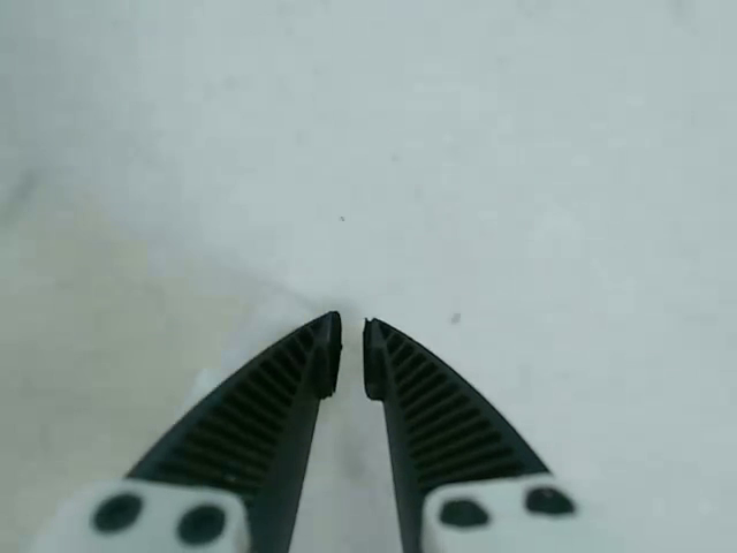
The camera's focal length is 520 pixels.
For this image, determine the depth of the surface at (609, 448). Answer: About 0.157 meters
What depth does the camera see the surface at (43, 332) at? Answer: About 0.141 meters
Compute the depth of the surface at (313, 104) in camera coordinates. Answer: About 0.138 meters
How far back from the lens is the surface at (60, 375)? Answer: About 0.143 meters
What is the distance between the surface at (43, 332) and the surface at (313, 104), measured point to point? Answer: About 0.095 meters
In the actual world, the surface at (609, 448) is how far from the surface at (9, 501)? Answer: About 0.174 meters
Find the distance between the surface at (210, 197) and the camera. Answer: About 0.139 meters
